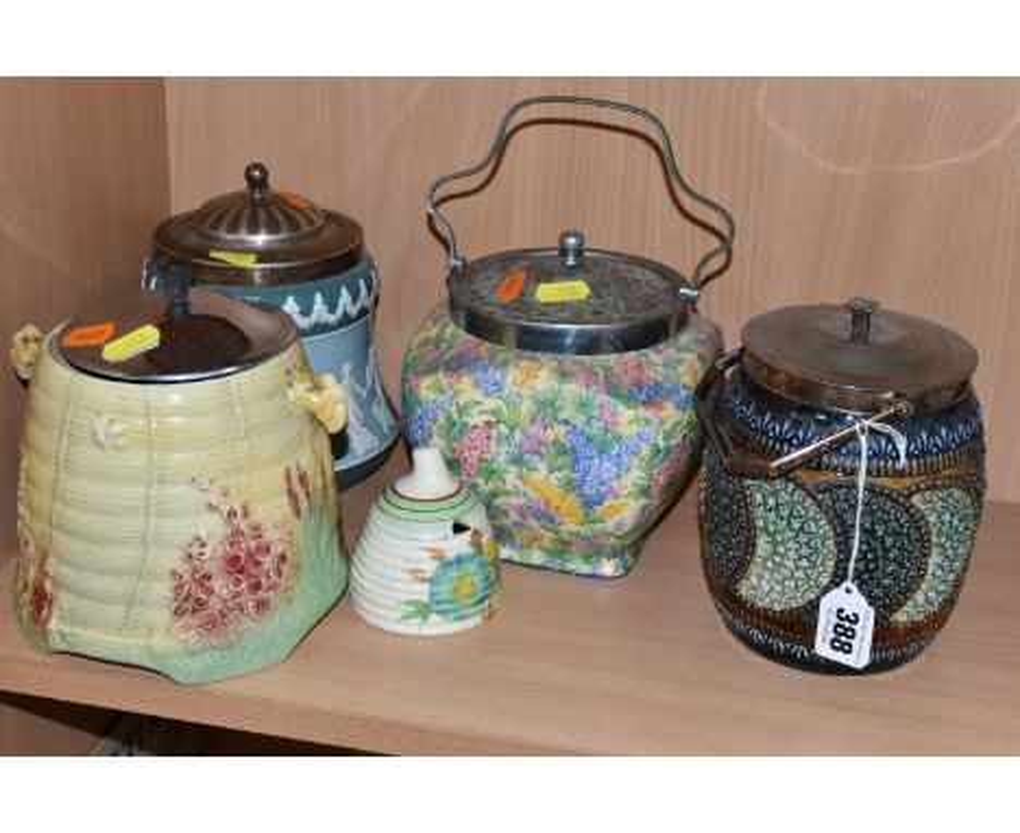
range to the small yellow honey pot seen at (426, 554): 94.2 centimetres.
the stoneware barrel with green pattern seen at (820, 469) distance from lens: 89.0 centimetres.
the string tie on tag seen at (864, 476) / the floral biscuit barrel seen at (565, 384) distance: 14.9 centimetres.
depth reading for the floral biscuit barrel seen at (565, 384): 94.4 centimetres.
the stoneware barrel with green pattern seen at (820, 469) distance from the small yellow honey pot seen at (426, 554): 18.8 centimetres.
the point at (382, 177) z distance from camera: 110.4 centimetres.
